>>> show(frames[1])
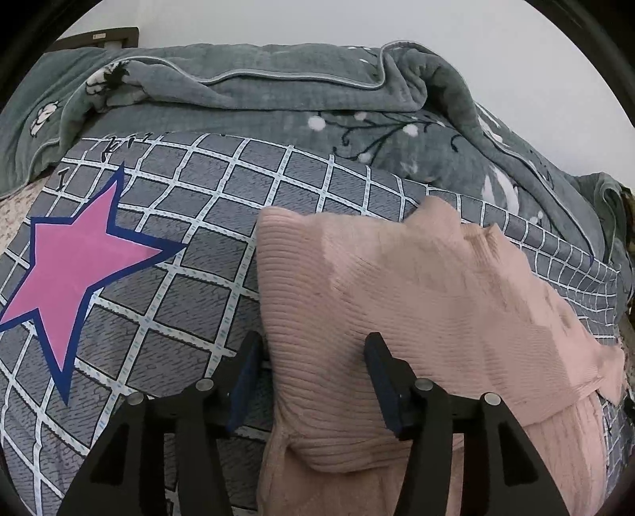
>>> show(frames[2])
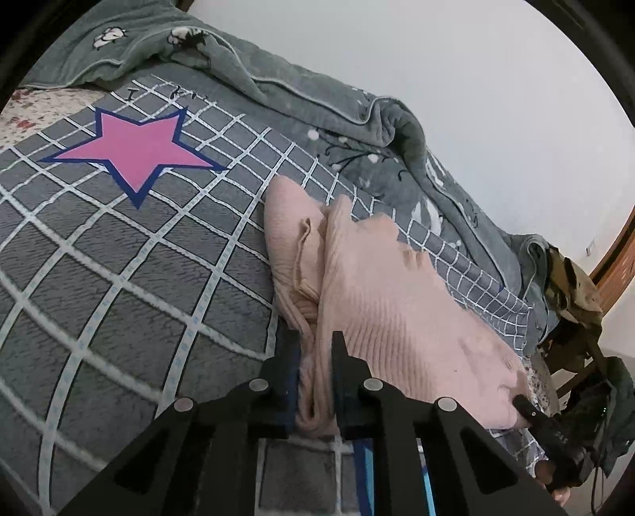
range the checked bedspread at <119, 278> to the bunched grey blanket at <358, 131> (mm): 406
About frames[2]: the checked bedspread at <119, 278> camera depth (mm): 89
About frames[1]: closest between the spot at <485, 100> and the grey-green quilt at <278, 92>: grey-green quilt at <278, 92>
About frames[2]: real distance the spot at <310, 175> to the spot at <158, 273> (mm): 260
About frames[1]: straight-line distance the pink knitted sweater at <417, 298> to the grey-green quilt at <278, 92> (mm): 249
